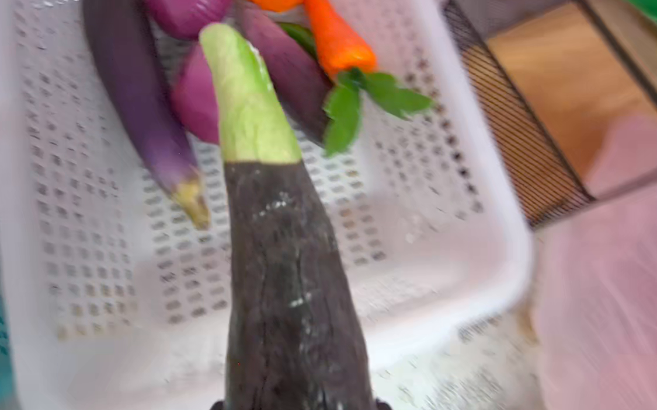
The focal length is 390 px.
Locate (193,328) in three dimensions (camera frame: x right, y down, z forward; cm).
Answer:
(-9.8, 8.3, 27.5)

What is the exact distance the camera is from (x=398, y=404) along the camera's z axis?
0.29 meters

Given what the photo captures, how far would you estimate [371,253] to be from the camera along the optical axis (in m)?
0.31

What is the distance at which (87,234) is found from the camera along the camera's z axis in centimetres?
22.7

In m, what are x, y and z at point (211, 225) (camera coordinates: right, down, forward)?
(-0.090, 0.015, 0.292)

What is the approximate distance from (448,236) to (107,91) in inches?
10.16

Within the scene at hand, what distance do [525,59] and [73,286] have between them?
39.7 centimetres

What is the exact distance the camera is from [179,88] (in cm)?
26.4

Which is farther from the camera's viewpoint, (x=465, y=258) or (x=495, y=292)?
(x=465, y=258)

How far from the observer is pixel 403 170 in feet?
0.98

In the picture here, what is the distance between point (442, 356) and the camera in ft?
1.01

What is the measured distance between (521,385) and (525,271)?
0.14 m

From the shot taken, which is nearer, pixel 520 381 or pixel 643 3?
pixel 643 3

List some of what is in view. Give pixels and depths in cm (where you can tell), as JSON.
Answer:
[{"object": "white perforated plastic basket", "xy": [508, 256], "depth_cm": 22.2}, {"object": "long dark toy aubergine", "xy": [281, 293]}]

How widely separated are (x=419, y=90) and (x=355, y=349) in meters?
0.23

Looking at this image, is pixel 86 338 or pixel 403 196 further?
pixel 403 196

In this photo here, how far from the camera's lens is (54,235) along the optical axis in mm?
199

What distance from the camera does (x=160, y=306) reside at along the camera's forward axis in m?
0.27
